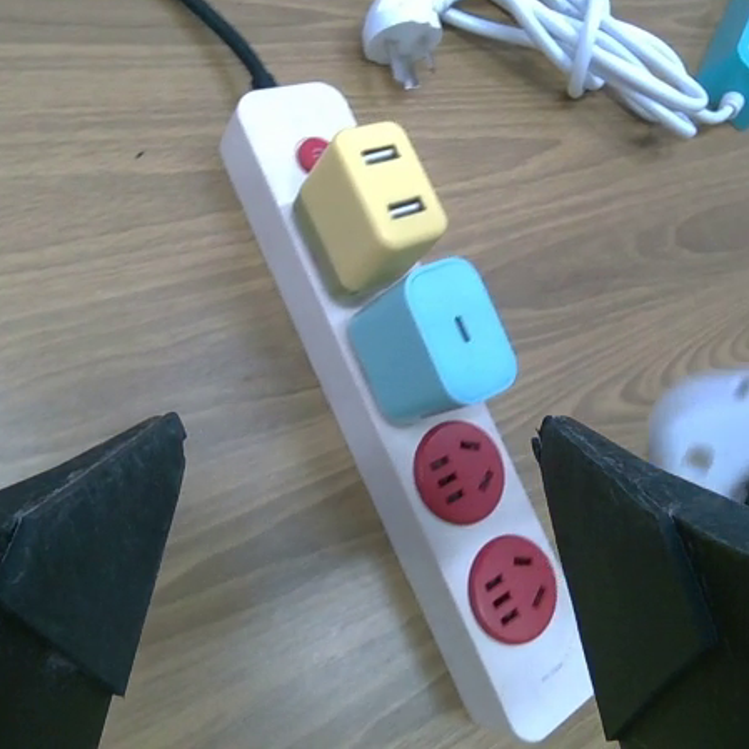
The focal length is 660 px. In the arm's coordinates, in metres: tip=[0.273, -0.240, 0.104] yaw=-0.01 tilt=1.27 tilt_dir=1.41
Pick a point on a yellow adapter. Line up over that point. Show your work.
Yellow adapter: pixel (369, 207)
Spot straight below the gripper: (258, 486)
Offset right in the picture: about 0.007 m
Offset up in the picture: about 0.068 m
Picture right, in the arm's axes = (cos(yaw), sin(yaw)) = (cos(-0.01), sin(-0.01)) = (1.000, -0.010)
Picture up, in the arm's axes = (-sin(yaw), cos(yaw)) = (0.010, 1.000)
Move = offset right * picture right + offset up * picture up = 0.007 * (1.000, -0.010) + 0.068 * (0.010, 1.000) = (0.008, 0.068) m
Target = tip + move = (0.273, -0.240) + (0.008, 0.068) = (0.281, -0.172) m
Length of the move = sqrt(0.008^2 + 0.068^2) = 0.068 m
Lined up already (within 0.02 m)? 0.068 >= 0.02, so no
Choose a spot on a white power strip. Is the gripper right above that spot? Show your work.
White power strip: pixel (521, 689)
Spot straight below the gripper: (258, 486)
Offset right in the picture: about 0.088 m
Offset up in the picture: about -0.067 m
Picture right, in the arm's axes = (cos(yaw), sin(yaw)) = (cos(-0.01), sin(-0.01)) = (1.000, -0.010)
Picture up, in the arm's axes = (-sin(yaw), cos(yaw)) = (0.010, 1.000)
Move = offset right * picture right + offset up * picture up = 0.088 * (1.000, -0.010) + (-0.067) * (0.010, 1.000) = (0.087, -0.068) m
Target = tip + move = (0.273, -0.240) + (0.087, -0.068) = (0.360, -0.308) m
Length of the move = sqrt(0.087^2 + (-0.068)^2) = 0.110 m
Lined up (within 0.02 m)? 0.110 >= 0.02, so no
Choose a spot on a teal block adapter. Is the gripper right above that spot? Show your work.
Teal block adapter: pixel (432, 347)
Spot straight below the gripper: (258, 486)
Offset right in the picture: about 0.028 m
Offset up in the picture: about 0.029 m
Picture right, in the arm's axes = (cos(yaw), sin(yaw)) = (cos(-0.01), sin(-0.01)) = (1.000, -0.010)
Picture up, in the arm's axes = (-sin(yaw), cos(yaw)) = (0.010, 1.000)
Move = offset right * picture right + offset up * picture up = 0.028 * (1.000, -0.010) + 0.029 * (0.010, 1.000) = (0.028, 0.029) m
Target = tip + move = (0.273, -0.240) + (0.028, 0.029) = (0.301, -0.211) m
Length of the move = sqrt(0.028^2 + 0.029^2) = 0.040 m
Lined up (within 0.02 m)? 0.040 >= 0.02, so no
